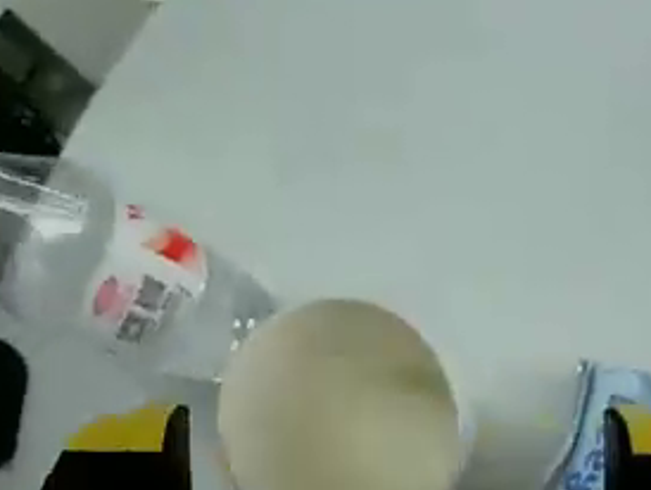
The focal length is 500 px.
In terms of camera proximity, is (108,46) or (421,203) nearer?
(421,203)

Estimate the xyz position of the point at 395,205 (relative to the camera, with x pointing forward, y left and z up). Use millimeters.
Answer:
(234, -33, 18)

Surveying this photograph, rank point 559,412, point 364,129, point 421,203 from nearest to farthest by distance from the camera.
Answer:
point 559,412 < point 421,203 < point 364,129

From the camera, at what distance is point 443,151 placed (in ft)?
0.766

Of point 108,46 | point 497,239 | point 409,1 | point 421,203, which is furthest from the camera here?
point 108,46

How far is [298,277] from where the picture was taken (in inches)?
9.58

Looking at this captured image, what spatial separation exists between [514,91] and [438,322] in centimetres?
11.9

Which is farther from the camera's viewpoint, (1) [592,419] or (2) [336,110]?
(2) [336,110]

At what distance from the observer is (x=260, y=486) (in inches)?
5.12

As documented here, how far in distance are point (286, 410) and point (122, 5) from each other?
1876 mm

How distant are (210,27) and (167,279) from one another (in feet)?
0.909

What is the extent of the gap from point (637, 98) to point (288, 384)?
0.647 feet

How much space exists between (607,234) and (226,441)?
6.41 inches

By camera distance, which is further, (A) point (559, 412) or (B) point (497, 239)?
(B) point (497, 239)

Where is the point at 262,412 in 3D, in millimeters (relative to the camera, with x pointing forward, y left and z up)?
(140, 19, -49)

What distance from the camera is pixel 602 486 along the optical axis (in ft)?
0.470

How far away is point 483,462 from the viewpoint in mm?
174

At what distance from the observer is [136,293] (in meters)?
0.155

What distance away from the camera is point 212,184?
0.294m

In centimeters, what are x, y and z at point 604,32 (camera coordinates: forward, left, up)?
(21.5, -14.3, 10.9)

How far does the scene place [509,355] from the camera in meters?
0.186

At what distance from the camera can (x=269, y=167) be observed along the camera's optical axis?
27.9cm

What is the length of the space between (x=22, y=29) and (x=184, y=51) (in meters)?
1.477
